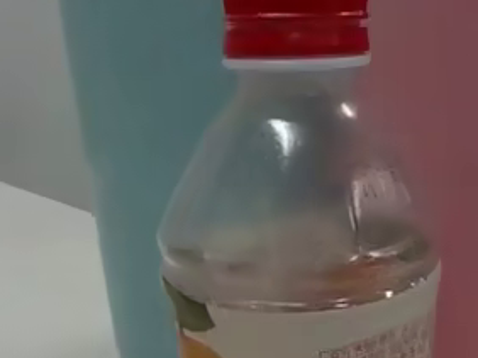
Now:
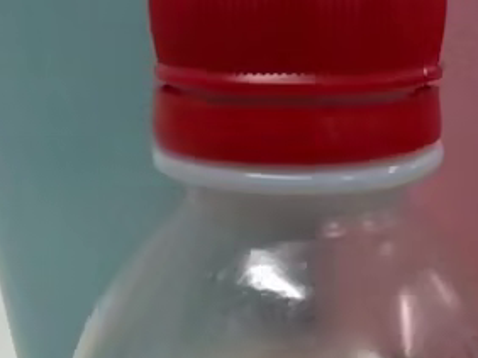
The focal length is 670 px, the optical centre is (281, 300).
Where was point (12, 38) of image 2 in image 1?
[119, 43]
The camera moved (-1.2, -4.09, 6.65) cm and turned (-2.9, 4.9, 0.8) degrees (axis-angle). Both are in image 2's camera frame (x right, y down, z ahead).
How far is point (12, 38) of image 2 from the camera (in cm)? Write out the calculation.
Match in image 1: (119, 43)
Lens distortion: small
With the camera's turn undone = (119, 43) rotated by (2.9, -4.9, -0.8) degrees = (49, -1)
Shift in y = -1 − 38 = -39 px
Pixels from centre = -1 − 300 = -301 px
Depth = (focal length × move down − pixels from centre × move ahead) ÷ shift = (670 × (-4.09) − (-301) × 6.65) ÷ (-39) = (-2740.3 − (-2001.65)) ÷ (-39) = -738.65 ÷ (-39) = 18.9 cm
